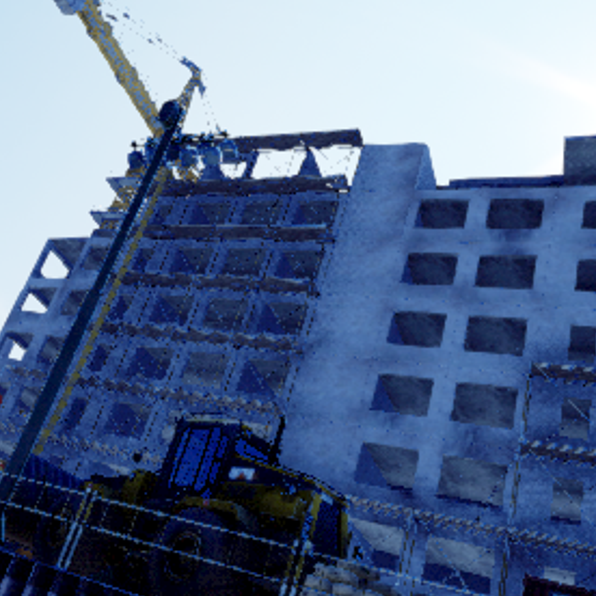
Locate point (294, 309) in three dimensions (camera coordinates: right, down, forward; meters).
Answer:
(-0.46, 0.80, 44.11)

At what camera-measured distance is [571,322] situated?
120 ft

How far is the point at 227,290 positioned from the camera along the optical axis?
4455 centimetres

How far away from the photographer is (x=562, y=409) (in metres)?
37.3

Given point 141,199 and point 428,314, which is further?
point 428,314

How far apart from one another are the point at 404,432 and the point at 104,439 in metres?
17.9

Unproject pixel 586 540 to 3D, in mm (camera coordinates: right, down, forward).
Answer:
(11947, 10346, 30954)

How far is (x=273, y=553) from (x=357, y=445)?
80.3ft

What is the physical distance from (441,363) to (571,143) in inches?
642

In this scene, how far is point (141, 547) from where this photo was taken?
14701 mm

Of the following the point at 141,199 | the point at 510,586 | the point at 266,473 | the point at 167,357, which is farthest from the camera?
the point at 167,357

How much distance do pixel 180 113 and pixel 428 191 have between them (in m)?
28.7

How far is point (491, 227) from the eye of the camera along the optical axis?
45.5 metres

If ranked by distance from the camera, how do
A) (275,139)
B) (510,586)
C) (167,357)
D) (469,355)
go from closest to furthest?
(510,586), (469,355), (167,357), (275,139)

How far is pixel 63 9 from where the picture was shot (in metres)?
60.1

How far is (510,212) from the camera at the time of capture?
4384 centimetres

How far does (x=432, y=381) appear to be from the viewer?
37.3 meters

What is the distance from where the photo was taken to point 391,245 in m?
42.7

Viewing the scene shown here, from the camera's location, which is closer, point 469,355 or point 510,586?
point 510,586

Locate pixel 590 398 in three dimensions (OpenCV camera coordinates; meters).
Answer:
(13.34, 4.75, 34.31)

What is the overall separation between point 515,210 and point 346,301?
37.9 ft

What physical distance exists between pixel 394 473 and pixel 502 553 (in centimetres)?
1004

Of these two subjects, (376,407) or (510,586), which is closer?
(510,586)
